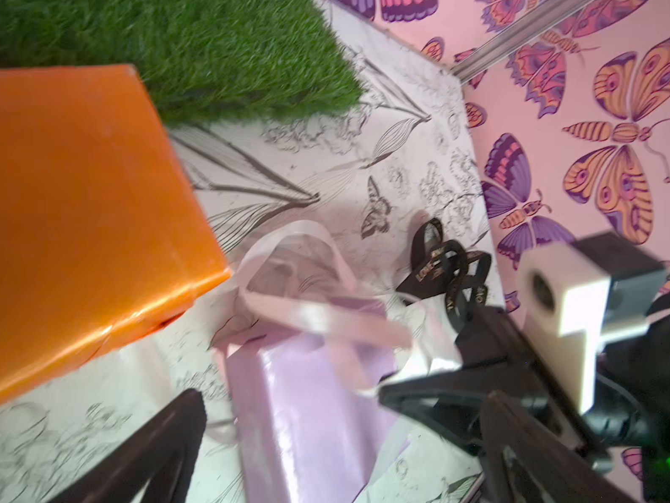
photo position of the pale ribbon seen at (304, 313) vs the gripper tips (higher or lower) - Higher.
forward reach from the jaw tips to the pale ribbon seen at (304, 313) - 101 millimeters.
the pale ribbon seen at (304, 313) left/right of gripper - Left.
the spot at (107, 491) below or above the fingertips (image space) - Below.
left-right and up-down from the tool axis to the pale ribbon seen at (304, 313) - Left 30 millimeters, then down 46 millimeters.
